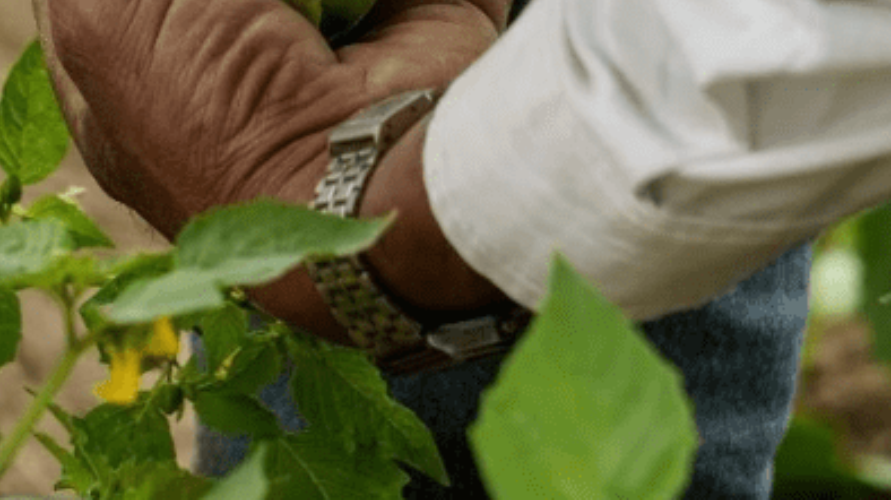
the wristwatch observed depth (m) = 0.82
